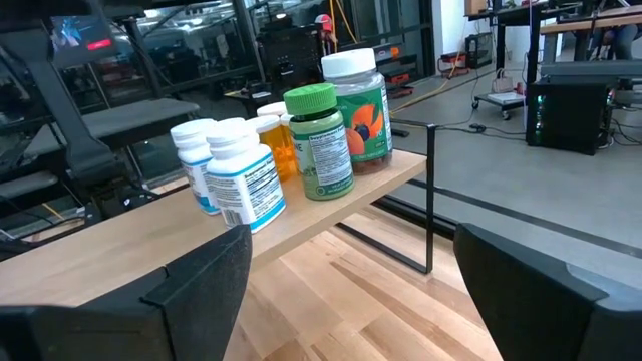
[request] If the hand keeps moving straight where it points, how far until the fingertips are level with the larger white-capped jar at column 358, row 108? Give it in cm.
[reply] 21.1
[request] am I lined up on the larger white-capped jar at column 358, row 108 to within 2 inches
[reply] yep
